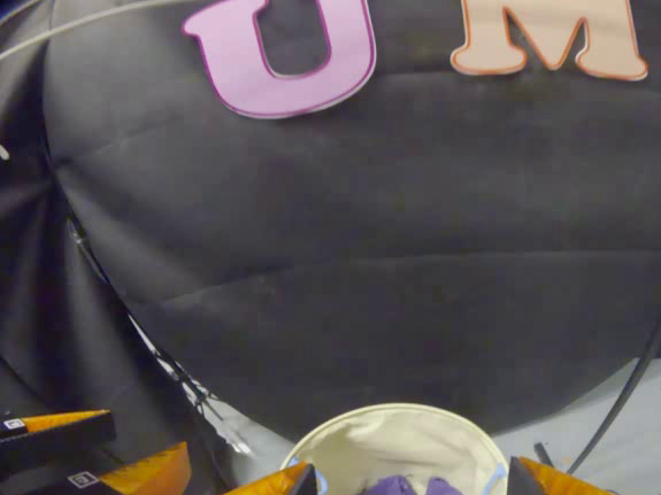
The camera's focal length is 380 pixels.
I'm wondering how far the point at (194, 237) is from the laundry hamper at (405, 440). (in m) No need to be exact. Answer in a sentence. It's about 0.60 m.
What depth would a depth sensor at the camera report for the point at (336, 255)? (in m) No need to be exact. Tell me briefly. About 0.62 m from the camera.
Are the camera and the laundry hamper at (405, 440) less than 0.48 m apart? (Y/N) N
